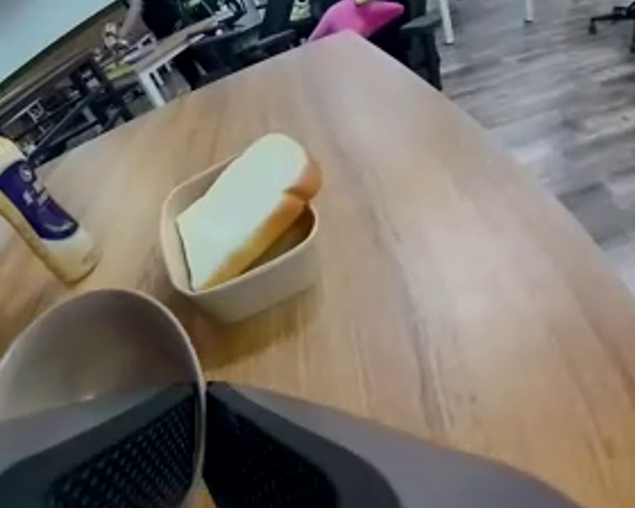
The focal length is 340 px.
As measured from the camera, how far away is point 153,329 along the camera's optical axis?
0.121 meters

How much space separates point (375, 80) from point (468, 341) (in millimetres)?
411

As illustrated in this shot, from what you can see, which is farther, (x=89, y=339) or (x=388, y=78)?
(x=388, y=78)

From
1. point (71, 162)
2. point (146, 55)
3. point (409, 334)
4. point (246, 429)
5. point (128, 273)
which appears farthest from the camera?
point (146, 55)

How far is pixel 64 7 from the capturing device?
336.6 centimetres

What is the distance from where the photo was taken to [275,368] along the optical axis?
0.737ft

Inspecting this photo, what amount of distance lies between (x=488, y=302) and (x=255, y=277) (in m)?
0.149

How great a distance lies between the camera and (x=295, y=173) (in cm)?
24.6

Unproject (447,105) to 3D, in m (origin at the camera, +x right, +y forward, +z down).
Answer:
(0.158, 0.388, -0.166)

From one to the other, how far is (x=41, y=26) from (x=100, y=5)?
100.0 centimetres

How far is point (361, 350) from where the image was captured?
0.220 m

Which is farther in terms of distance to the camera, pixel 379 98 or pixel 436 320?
pixel 379 98

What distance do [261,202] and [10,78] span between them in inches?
248.53

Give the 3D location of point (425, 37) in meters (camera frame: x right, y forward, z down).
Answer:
(0.380, 1.010, -0.671)

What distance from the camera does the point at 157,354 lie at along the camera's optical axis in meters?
0.123

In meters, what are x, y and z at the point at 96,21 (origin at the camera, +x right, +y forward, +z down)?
(-3.104, 3.717, -3.546)

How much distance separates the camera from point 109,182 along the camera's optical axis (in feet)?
1.682

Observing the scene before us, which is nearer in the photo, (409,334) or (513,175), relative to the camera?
(409,334)

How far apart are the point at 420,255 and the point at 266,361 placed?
0.436 ft

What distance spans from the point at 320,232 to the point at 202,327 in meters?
0.128

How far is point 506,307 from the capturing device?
21.5 cm

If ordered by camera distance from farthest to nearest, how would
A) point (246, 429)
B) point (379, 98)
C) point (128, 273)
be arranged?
1. point (379, 98)
2. point (128, 273)
3. point (246, 429)

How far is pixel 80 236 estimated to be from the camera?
329 millimetres
